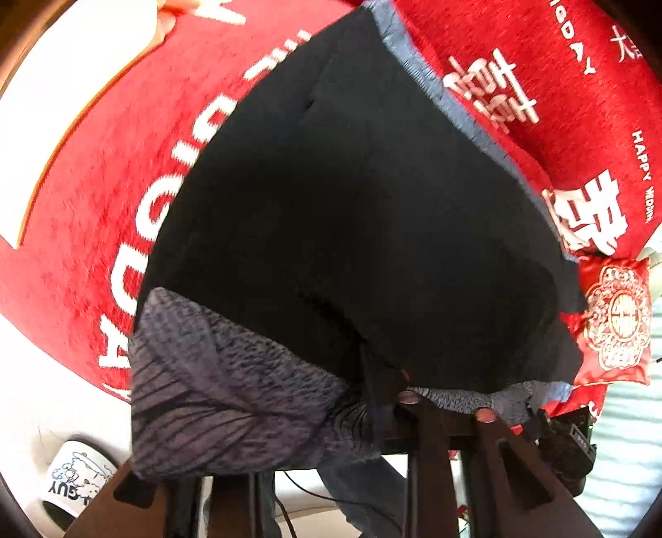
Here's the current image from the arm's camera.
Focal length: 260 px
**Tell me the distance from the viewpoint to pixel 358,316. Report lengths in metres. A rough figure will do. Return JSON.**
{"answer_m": 0.12}

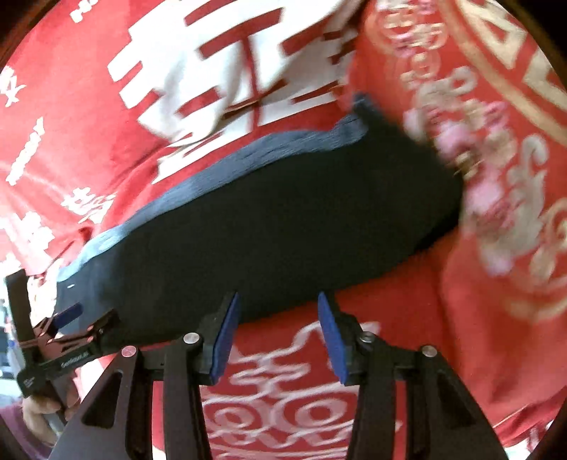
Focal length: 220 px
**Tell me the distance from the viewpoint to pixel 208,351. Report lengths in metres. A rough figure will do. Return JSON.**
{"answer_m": 0.07}

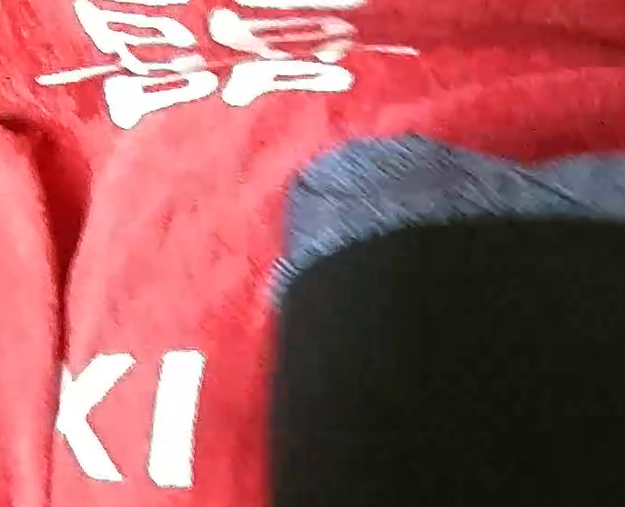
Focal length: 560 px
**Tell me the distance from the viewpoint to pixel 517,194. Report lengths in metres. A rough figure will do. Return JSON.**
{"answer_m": 0.13}

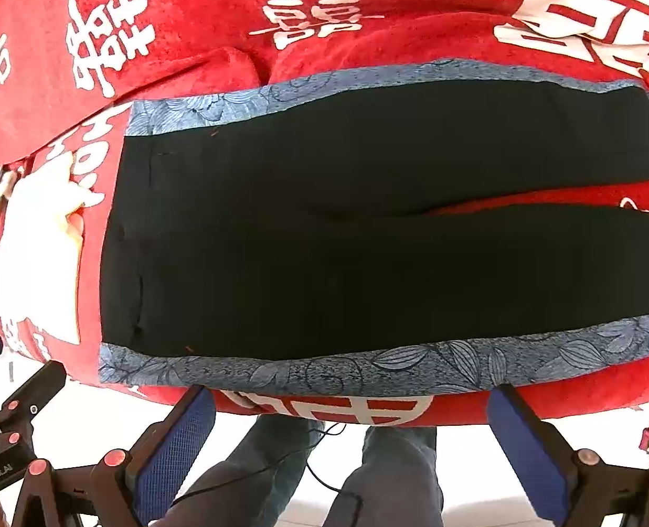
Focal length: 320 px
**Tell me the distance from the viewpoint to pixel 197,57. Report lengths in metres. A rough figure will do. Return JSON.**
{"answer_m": 0.39}

